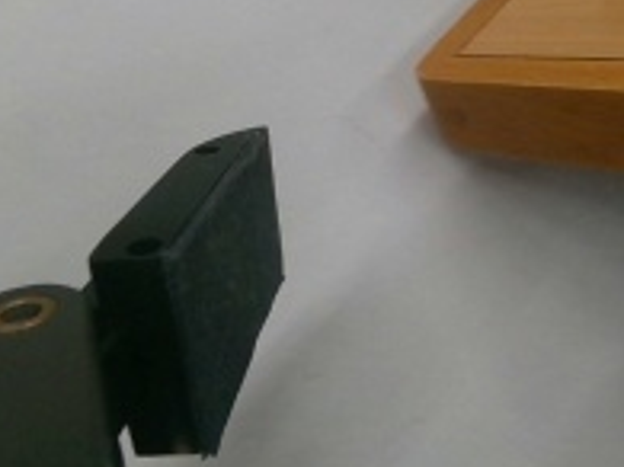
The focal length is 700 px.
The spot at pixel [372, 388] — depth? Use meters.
Roughly 0.13 meters

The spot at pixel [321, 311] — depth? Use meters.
Roughly 0.14 meters

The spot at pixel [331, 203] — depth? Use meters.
Roughly 0.15 meters

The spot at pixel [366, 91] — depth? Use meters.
Roughly 0.16 meters

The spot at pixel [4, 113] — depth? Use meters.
Roughly 0.16 meters

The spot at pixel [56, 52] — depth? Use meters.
Roughly 0.17 meters

